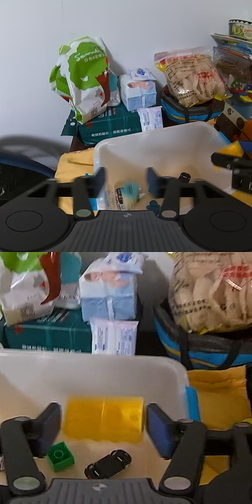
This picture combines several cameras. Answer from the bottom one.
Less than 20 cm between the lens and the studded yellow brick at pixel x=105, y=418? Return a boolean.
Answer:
True
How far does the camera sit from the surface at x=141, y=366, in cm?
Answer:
Around 30.3 cm.
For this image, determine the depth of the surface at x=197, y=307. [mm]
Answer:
About 409 mm from the camera.
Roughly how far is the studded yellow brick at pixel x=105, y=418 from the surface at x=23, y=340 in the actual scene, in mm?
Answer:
They're about 433 mm apart.
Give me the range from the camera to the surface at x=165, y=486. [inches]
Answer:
It's about 2.4 in away.
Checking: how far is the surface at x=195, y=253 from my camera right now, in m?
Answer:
Roughly 0.443 m from the viewpoint.
